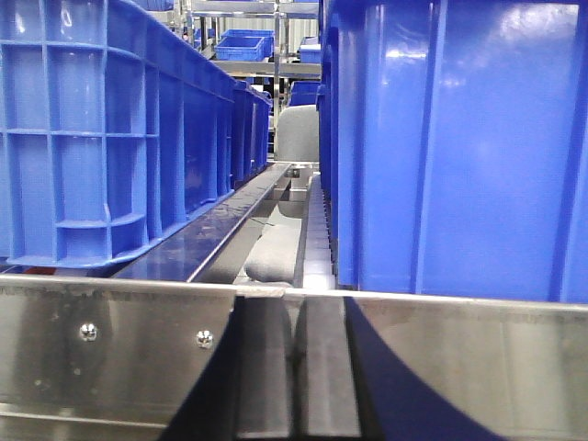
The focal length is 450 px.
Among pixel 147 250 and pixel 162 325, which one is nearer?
pixel 162 325

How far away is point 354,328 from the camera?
0.320 feet

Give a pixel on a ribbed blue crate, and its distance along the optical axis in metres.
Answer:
[110, 138], 0.267 metres

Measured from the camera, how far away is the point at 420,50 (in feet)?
0.72

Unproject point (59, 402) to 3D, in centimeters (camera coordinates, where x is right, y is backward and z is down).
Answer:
(-11.6, -23.3, 9.9)

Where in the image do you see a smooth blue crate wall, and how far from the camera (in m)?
(459, 147), 0.226 m

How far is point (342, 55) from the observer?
0.863 feet

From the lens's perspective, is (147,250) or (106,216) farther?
(147,250)

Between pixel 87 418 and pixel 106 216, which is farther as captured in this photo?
pixel 106 216

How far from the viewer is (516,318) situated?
0.22 m

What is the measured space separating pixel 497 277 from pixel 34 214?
25.9cm

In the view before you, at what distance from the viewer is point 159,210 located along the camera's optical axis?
0.33 m

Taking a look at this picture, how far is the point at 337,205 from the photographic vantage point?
0.921ft

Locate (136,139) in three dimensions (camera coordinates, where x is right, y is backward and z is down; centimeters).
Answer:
(-9.9, -29.5, -4.5)

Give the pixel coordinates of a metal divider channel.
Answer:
[230,230]

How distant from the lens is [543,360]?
0.22 metres

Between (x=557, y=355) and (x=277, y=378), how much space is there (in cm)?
19.2

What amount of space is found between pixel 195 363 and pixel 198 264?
3.26 inches

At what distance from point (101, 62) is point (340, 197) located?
156mm

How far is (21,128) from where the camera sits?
10.16 inches
